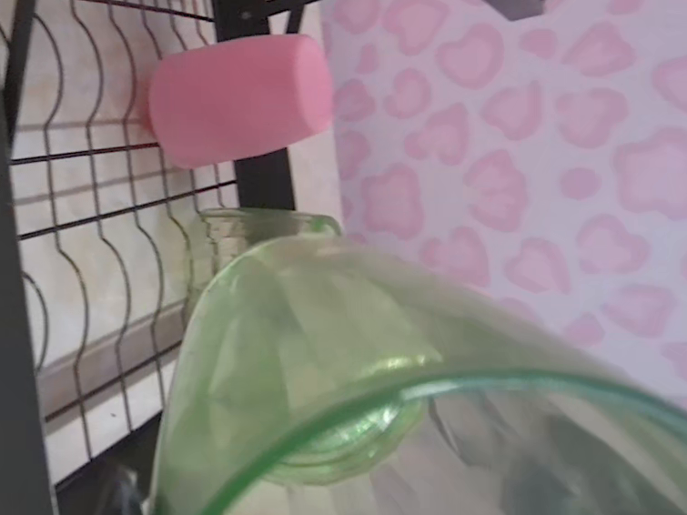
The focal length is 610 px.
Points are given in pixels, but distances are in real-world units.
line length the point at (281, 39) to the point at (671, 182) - 52 cm
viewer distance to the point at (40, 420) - 24 cm
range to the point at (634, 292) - 77 cm
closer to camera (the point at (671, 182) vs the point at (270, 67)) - The point at (270, 67)
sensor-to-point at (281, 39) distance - 37 cm
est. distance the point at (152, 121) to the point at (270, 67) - 9 cm
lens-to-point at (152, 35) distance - 40 cm
